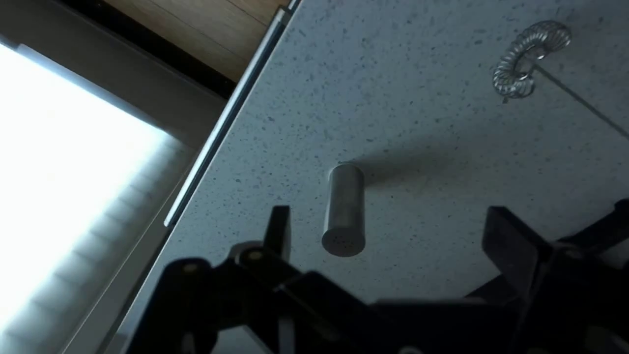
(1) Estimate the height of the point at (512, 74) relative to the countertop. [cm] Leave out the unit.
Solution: 2.7
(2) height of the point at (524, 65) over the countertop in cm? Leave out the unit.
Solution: 2.6
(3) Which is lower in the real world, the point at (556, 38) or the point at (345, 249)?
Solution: point at (556, 38)
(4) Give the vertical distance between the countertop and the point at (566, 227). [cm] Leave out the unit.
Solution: 0.0
